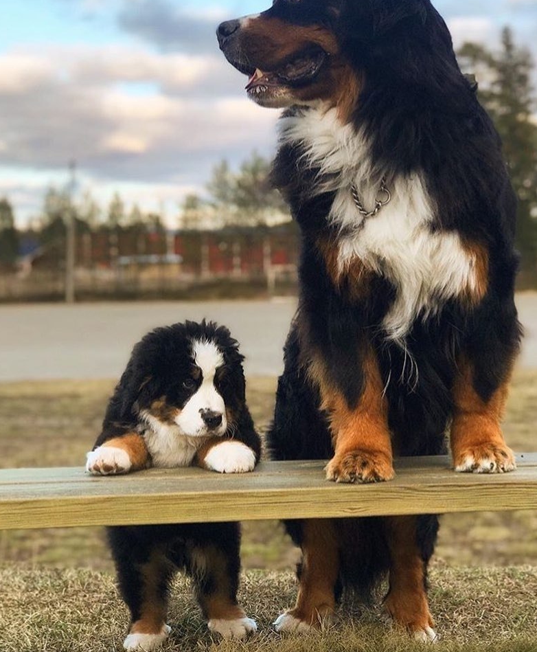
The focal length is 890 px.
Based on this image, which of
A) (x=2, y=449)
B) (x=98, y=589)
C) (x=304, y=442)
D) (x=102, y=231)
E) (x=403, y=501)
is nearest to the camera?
(x=403, y=501)

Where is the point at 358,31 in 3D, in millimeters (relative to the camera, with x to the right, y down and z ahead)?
(308, -1004, 3004)

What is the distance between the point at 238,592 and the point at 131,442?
1547mm

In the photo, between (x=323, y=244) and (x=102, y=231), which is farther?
(x=102, y=231)

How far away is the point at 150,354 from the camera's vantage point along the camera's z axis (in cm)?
319

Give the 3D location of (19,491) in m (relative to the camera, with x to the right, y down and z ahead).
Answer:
(-0.81, 0.54, 2.88)

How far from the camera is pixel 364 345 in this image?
3.15m

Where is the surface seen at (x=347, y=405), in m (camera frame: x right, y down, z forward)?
(0.28, 0.28, 3.17)

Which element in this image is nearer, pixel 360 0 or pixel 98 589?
pixel 360 0

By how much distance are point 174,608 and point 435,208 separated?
7.32 feet

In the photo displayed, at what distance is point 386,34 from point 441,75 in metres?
0.23

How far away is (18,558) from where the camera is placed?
19.0ft

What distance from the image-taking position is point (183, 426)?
3112 mm

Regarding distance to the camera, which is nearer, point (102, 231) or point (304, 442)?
point (304, 442)

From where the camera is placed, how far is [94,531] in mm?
6505

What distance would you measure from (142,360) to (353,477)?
0.86 metres

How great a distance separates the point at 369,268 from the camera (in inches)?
121

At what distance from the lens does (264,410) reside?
9.26 metres

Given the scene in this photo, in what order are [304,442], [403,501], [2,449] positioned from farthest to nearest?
[2,449], [304,442], [403,501]

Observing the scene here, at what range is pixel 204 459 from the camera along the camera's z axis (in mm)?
3224

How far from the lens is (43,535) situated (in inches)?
252

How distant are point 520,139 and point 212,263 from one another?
53.9 feet

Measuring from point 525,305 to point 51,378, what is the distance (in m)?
22.2
